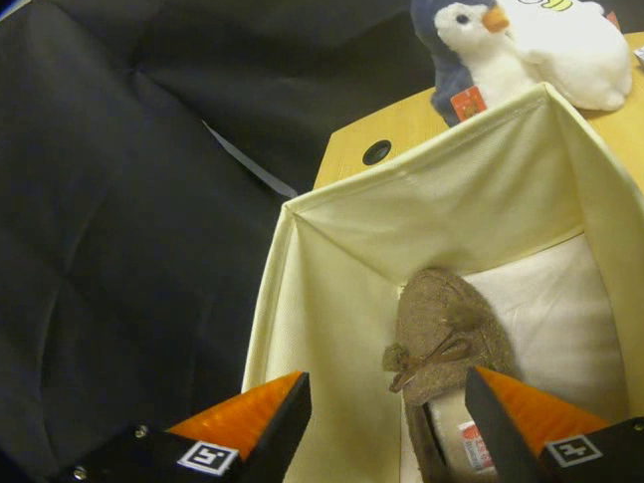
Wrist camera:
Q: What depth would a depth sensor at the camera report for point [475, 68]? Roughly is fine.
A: 243 millimeters
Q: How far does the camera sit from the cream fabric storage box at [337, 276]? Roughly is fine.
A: 238 millimeters
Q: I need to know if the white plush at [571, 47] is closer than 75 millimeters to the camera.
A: no
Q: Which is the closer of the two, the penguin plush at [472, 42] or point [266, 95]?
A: the penguin plush at [472, 42]
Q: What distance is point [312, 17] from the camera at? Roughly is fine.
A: 447 millimeters
